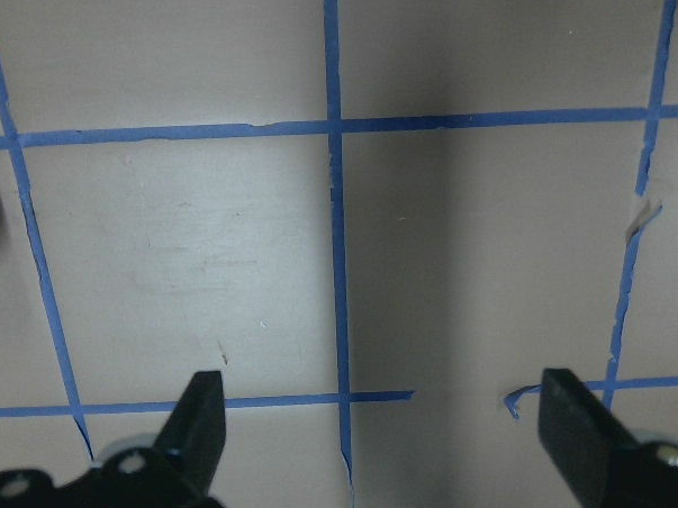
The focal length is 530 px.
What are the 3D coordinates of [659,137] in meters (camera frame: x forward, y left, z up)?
(0.400, -0.246, 0.089)

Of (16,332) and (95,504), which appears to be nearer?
(95,504)

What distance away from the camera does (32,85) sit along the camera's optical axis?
0.381 m

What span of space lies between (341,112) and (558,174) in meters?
0.176

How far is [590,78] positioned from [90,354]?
461 millimetres

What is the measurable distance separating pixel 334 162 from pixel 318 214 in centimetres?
4.3

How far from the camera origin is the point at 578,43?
14.80 inches

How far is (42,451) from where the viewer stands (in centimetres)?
49.0

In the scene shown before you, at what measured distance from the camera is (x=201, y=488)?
11.6 centimetres

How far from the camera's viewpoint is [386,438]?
0.493 m

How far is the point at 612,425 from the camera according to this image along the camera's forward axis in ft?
0.366

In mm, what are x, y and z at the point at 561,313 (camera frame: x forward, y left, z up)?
(450, -191, -51)

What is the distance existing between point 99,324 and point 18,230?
9.8 centimetres

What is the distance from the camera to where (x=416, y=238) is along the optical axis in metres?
0.426

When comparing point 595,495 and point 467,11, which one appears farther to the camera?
point 467,11

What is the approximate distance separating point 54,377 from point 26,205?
15.6cm

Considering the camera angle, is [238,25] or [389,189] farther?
[389,189]

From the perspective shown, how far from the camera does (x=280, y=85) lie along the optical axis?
384 mm

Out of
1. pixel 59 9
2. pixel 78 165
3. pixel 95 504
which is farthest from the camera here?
pixel 78 165

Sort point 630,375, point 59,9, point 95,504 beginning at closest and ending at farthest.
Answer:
point 95,504
point 59,9
point 630,375

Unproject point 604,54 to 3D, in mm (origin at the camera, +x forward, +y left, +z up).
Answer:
(378, -192, 145)

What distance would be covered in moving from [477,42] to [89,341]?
0.394 meters

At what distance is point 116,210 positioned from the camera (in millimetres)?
414
